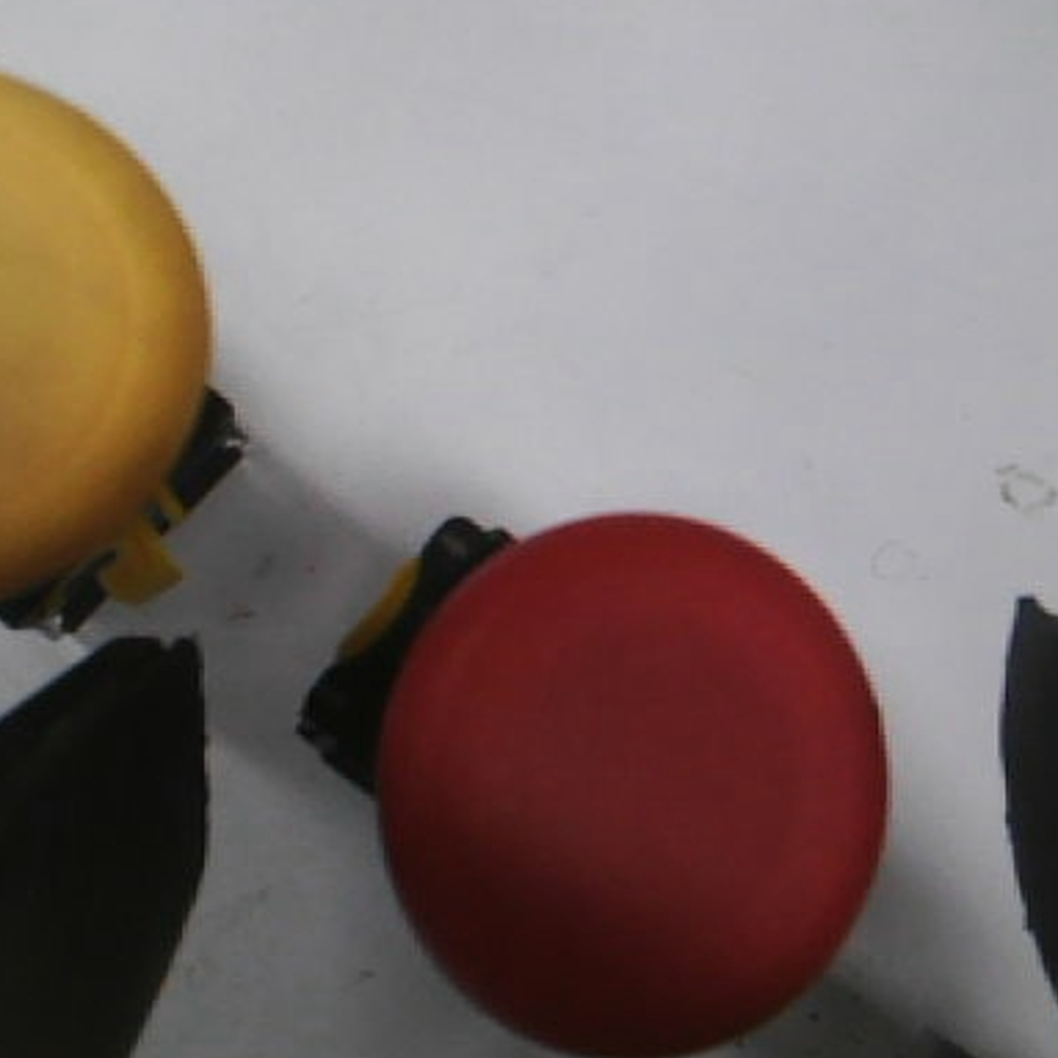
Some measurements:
Who's farther from the camera here, the round red mushroom-cap button or the white bench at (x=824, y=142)?
Answer: white bench
What width must the gripper clear to close on the round red mushroom-cap button (cm)? Just the number.
Answer: 3.8
